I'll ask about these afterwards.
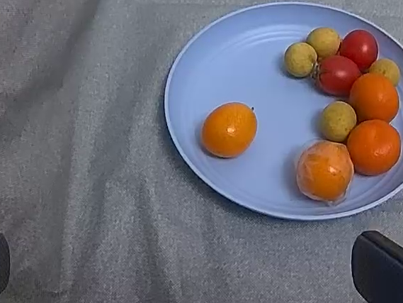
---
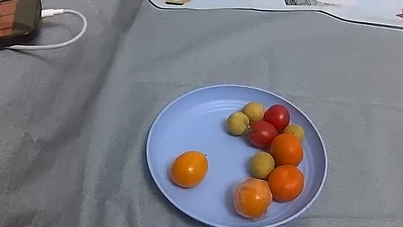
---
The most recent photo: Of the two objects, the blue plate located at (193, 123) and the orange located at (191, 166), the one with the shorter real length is the orange.
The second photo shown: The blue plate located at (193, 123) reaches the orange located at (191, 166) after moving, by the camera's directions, 0.3 inches to the left, 1.8 inches down and 2.4 inches back.
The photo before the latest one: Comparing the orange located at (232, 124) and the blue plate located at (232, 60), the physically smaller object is the orange.
